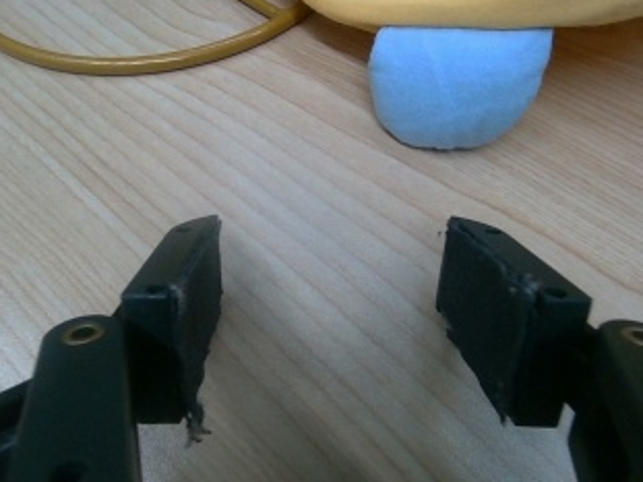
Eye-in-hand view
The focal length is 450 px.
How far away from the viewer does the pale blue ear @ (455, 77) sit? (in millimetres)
116 millimetres
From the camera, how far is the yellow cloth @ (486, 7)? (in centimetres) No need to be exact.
11 centimetres
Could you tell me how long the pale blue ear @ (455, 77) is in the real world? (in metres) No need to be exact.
0.04 metres
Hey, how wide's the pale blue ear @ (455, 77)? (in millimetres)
31 millimetres
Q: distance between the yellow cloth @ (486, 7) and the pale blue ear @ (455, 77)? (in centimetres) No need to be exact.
2 centimetres
